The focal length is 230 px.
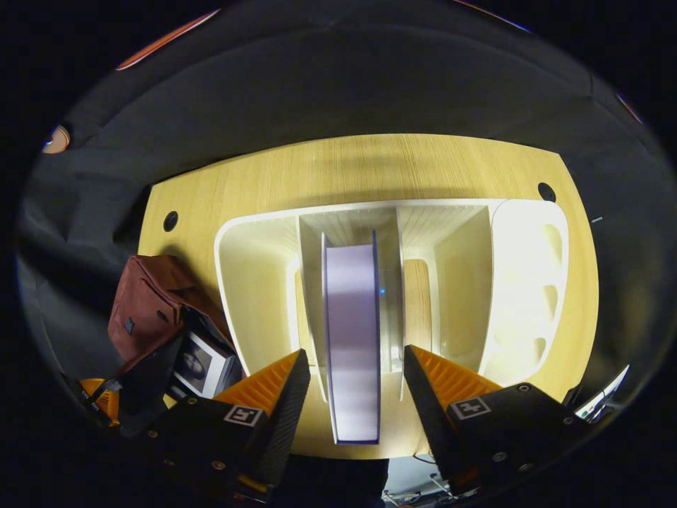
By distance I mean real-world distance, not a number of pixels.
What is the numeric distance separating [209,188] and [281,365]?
470 mm

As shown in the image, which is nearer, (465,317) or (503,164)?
(465,317)

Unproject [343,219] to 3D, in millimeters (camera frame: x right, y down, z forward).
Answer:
(4, -34, 192)

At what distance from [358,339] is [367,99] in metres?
0.311

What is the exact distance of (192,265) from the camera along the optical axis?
39.6cm

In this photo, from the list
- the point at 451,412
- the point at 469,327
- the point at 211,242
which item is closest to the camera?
the point at 451,412

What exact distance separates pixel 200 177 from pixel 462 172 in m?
0.568

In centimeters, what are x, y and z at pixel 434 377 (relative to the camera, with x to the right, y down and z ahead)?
(4.9, 7.2, 9.3)

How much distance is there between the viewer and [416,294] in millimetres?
323

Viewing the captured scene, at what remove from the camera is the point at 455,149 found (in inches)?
14.03

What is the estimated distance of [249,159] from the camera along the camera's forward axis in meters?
0.426

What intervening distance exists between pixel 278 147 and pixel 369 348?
1.509ft

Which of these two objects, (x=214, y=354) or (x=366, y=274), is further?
(x=214, y=354)

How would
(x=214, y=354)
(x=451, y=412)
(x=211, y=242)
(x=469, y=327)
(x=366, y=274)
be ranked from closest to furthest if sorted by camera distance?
(x=451, y=412) < (x=366, y=274) < (x=469, y=327) < (x=214, y=354) < (x=211, y=242)

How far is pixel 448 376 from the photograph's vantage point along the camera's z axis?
9.2 cm

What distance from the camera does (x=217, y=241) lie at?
0.623ft

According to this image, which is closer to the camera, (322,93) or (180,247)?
(322,93)

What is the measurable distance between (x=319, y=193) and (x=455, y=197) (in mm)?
235

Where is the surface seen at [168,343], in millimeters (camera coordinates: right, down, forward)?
(-297, 171, 280)

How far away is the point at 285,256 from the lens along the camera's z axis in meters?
0.320

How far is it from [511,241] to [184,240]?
1.808ft

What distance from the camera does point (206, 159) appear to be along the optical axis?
38.9cm

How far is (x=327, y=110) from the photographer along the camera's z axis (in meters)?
0.264
